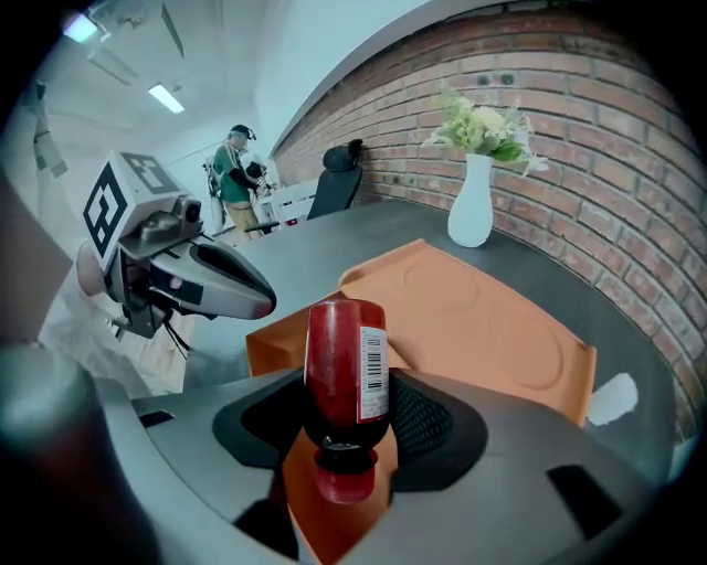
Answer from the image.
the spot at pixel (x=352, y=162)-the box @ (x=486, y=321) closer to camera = The box @ (x=486, y=321).
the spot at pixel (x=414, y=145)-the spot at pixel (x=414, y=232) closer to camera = The spot at pixel (x=414, y=232).
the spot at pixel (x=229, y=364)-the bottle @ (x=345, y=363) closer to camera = The bottle @ (x=345, y=363).
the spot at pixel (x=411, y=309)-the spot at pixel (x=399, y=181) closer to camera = The spot at pixel (x=411, y=309).
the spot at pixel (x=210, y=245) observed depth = 4.9 in.
